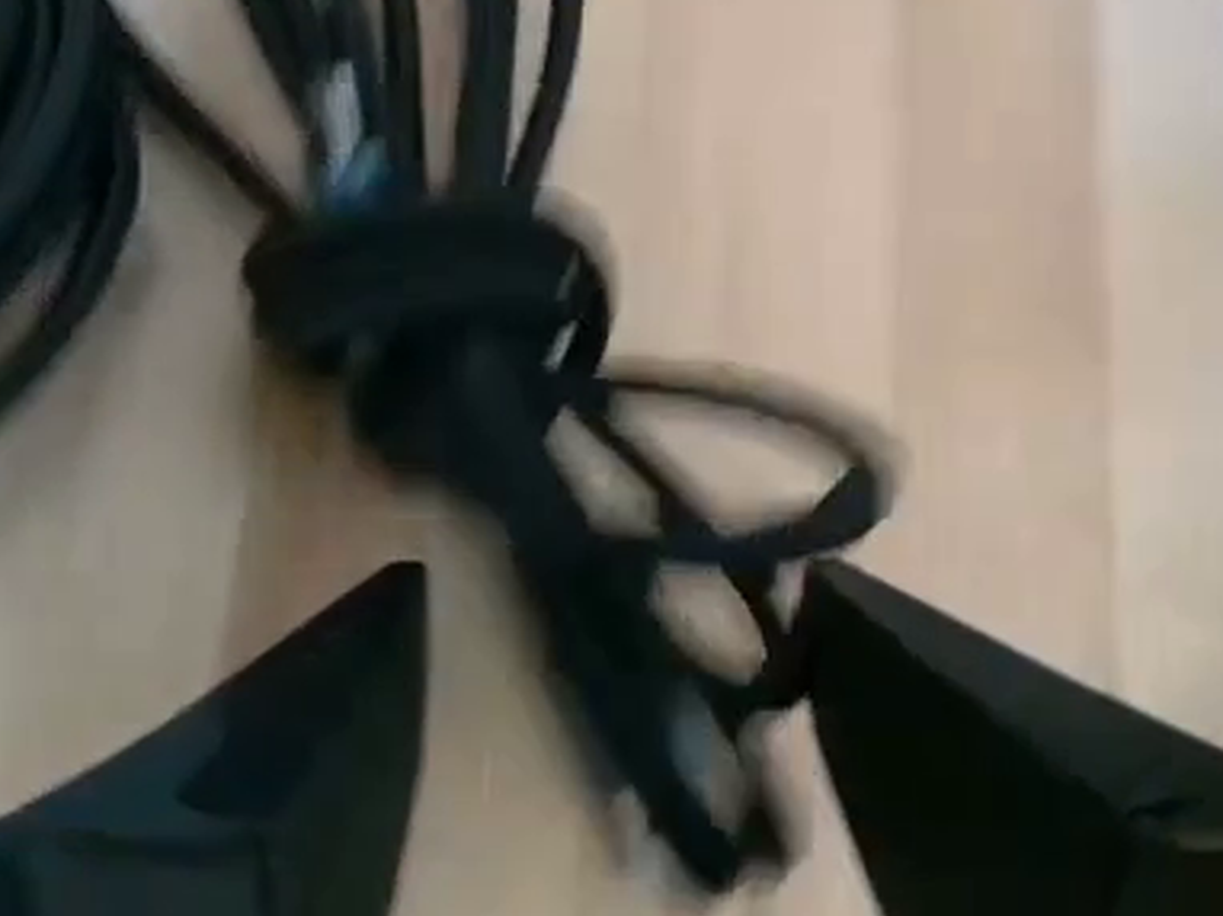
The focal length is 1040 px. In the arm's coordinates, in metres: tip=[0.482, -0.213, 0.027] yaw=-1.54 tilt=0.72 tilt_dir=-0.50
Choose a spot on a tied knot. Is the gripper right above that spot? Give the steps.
Tied knot: pixel (555, 542)
Going straight down, the gripper lands at: (610, 620)
Offset right in the picture ~ -0.008 m
Offset up in the picture ~ 0.007 m
Picture right, in the arm's axes = (cos(yaw), sin(yaw)) = (cos(-1.54), sin(-1.54)) = (0.031, -1.000)
Picture up, in the arm's axes = (-sin(yaw), cos(yaw)) = (1.000, 0.031)
Move = offset right * picture right + offset up * picture up = -0.008 * (0.031, -1.000) + 0.007 * (1.000, 0.031) = (0.007, 0.008) m
New position = tip + move = (0.482, -0.213) + (0.007, 0.008) = (0.489, -0.205) m
Distance to move = sqrt(0.007**2 + 0.008**2) = 0.011 m
Lined up (within 0.02 m)? 0.011 < 0.02, so yes
